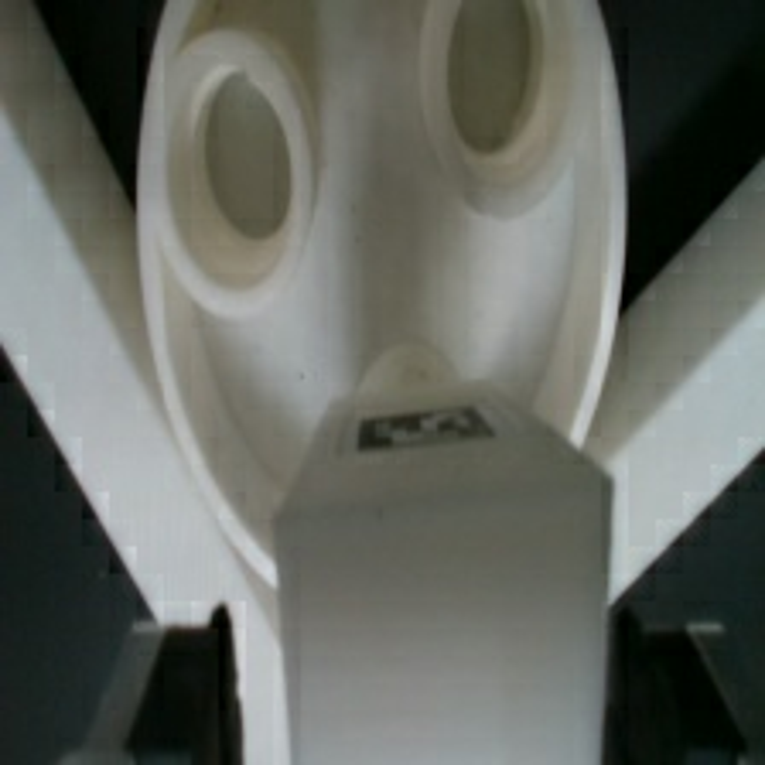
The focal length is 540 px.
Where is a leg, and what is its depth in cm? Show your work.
Location: (438, 565)
Opposite edges: (278, 565), (606, 565)
Size in the image = 606 - 278 = 328 px
True size ≈ 3.6 cm
Distance = focal length × true size / size in the image = 540 × 3.6 / 328 = 5.9 cm
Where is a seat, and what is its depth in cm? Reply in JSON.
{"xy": [343, 326], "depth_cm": 13.9}
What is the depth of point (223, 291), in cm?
11.6
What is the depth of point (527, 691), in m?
0.062
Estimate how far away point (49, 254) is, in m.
0.111
